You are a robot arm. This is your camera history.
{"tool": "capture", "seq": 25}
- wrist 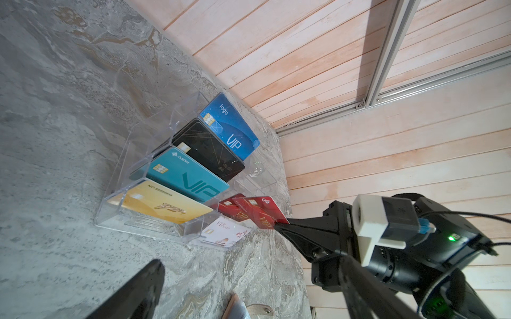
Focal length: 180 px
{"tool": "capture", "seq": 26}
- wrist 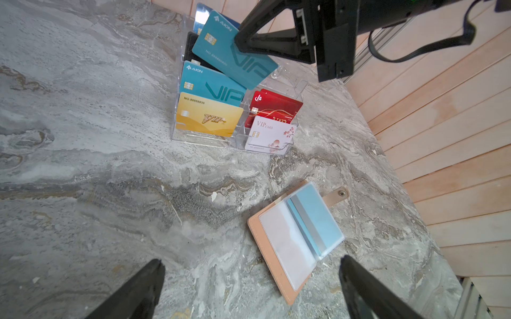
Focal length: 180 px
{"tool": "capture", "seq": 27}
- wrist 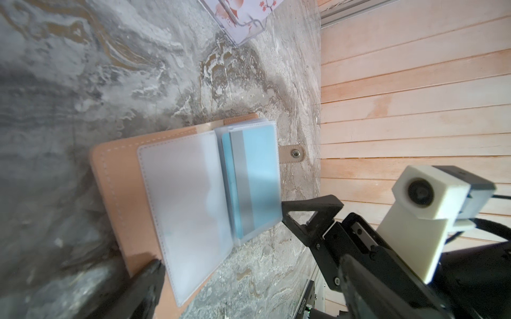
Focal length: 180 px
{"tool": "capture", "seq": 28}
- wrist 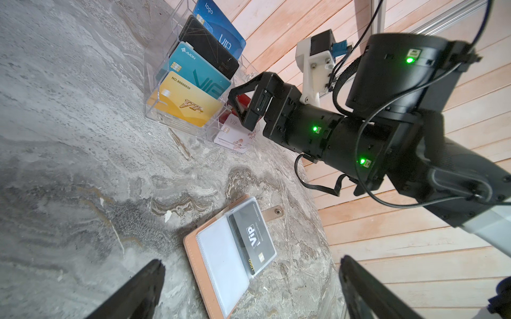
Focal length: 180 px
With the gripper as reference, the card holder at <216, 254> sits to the left.
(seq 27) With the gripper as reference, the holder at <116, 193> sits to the left.
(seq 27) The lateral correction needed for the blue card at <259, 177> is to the right.
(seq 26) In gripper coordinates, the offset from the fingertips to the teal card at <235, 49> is 1 cm left, 10 cm up and 17 cm forward.
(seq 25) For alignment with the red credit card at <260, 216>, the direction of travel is right.
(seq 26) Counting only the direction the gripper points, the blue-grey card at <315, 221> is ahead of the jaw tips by 15 cm.
